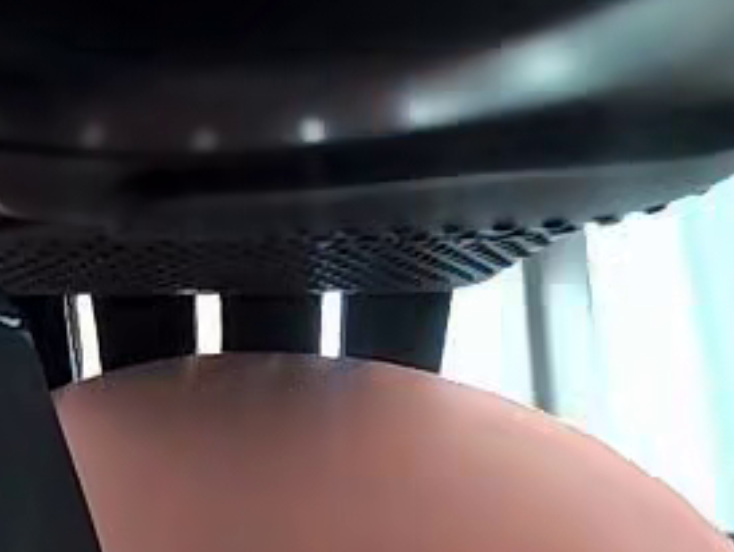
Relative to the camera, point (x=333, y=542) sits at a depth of 9.7cm.
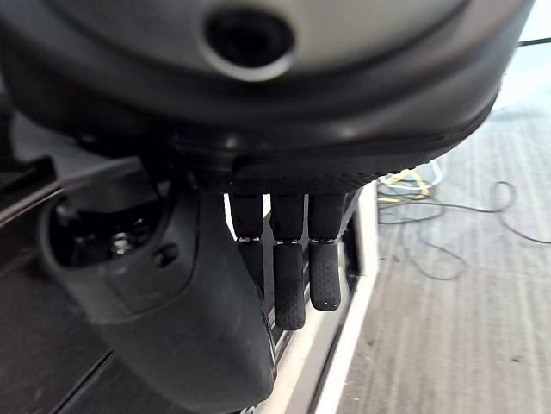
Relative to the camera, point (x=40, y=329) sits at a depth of 13.2cm.
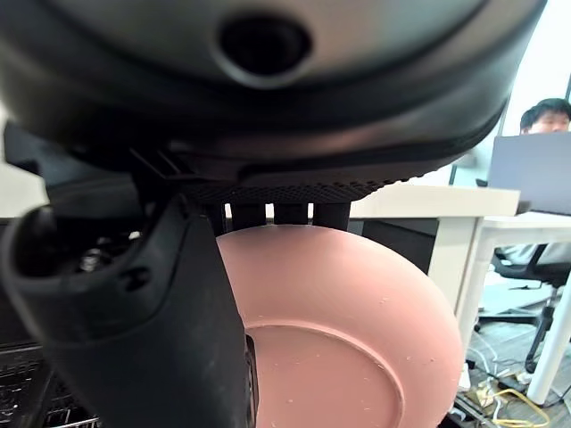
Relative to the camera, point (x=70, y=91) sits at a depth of 4.5cm.
